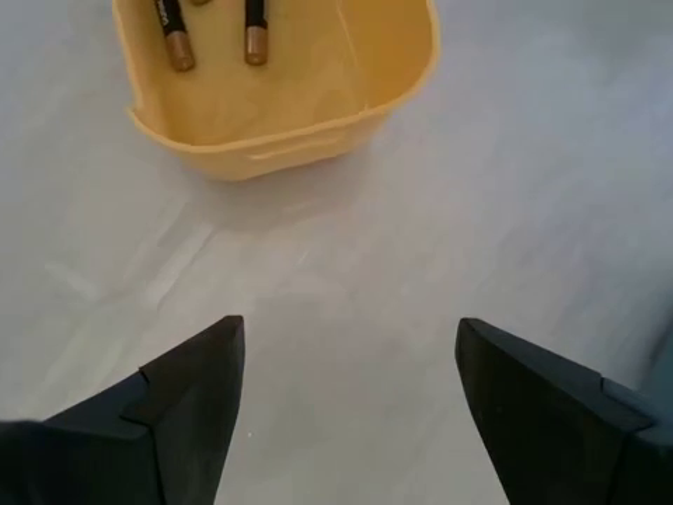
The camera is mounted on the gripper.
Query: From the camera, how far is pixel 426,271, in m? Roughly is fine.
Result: around 0.20 m
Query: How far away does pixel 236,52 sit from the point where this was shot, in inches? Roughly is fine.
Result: around 8 in
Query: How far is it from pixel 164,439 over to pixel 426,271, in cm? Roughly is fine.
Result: around 15 cm
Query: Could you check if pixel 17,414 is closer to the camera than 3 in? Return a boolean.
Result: false
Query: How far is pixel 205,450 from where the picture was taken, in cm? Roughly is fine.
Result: around 8 cm
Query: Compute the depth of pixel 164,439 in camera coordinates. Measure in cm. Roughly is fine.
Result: around 6 cm
